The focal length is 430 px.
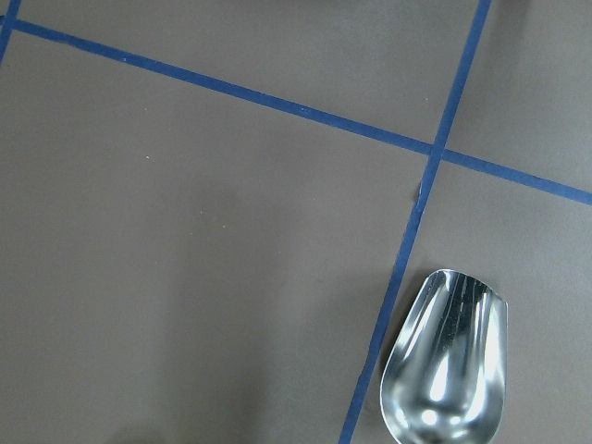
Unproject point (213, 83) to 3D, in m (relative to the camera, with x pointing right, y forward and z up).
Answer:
(-0.074, 0.375, 0.120)

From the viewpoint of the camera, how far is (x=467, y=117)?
0.368 metres

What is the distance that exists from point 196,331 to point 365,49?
0.287 meters

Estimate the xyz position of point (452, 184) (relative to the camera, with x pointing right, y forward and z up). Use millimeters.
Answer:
(134, 369, 31)

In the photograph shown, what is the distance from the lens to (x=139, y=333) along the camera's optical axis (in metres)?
0.377

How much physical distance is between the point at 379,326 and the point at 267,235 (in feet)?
0.410

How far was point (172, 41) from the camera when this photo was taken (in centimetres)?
37.7

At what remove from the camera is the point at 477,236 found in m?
0.368

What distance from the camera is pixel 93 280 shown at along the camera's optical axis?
37.8cm

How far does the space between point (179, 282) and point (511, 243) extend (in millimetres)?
290

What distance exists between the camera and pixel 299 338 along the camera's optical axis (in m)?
0.373

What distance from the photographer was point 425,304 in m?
0.358

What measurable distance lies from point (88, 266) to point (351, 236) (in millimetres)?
234

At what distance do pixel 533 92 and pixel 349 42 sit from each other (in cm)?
16.4

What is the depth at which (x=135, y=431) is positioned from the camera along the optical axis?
1.236 ft

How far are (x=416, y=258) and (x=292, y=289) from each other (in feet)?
0.362

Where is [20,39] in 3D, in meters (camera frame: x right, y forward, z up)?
(-0.248, 0.382, 0.163)

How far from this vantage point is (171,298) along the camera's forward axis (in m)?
0.376
